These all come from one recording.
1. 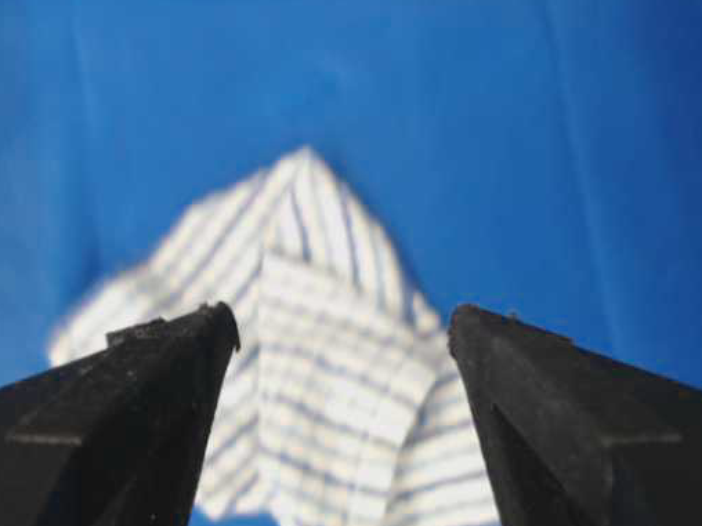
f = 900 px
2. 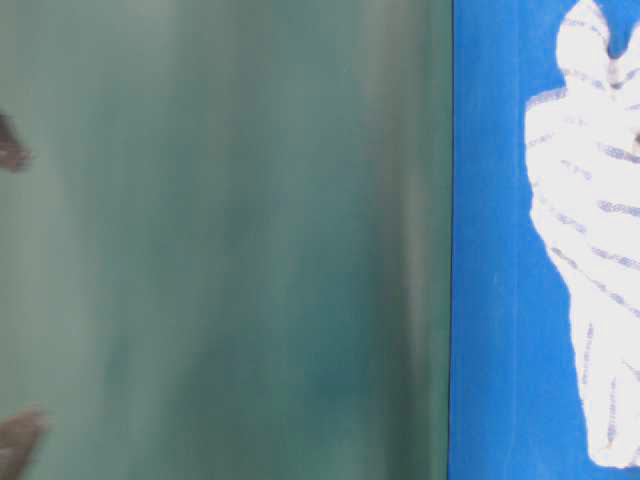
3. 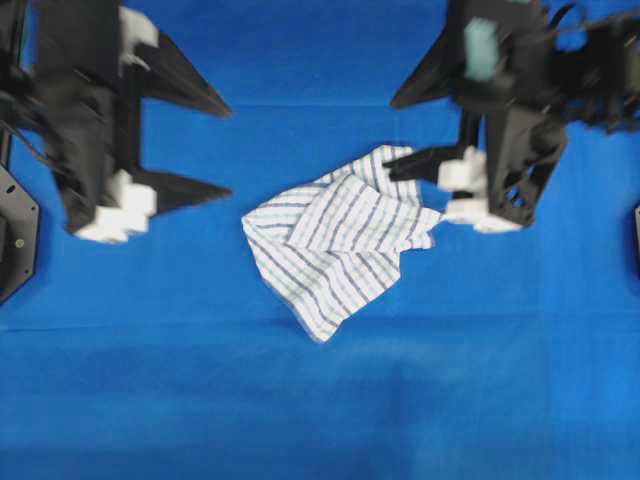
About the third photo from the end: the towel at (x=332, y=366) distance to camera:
46 cm.
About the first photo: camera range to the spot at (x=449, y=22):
54 cm.
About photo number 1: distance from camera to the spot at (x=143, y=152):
50 cm.
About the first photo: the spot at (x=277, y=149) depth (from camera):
51 cm.
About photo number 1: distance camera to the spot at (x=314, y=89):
52 cm.
